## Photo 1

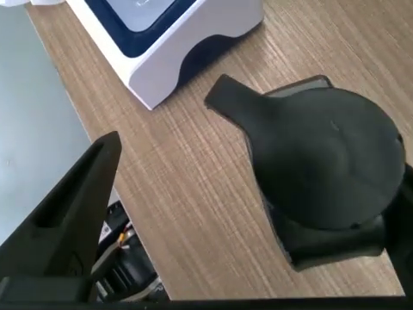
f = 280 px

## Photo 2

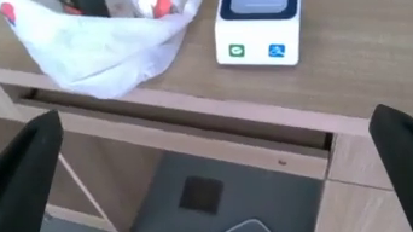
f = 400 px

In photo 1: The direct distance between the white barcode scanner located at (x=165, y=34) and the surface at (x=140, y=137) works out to 8.8 cm.
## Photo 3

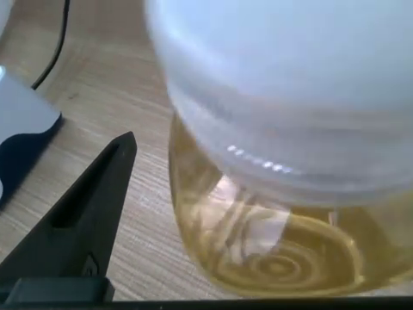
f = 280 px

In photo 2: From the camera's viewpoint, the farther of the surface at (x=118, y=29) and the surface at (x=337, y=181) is the surface at (x=337, y=181).
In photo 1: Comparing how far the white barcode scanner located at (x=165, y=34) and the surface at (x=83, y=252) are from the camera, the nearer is the surface at (x=83, y=252).
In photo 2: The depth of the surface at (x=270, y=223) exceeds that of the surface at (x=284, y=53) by 64.1 cm.
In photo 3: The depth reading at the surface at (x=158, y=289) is 18.5 cm.
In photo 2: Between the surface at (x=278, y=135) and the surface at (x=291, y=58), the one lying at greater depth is the surface at (x=278, y=135).
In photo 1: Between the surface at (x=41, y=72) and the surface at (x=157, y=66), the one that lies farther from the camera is the surface at (x=41, y=72).
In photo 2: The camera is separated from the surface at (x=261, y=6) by 45.6 cm.
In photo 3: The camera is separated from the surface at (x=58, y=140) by 27.1 cm.
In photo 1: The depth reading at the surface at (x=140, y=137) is 22.4 cm.
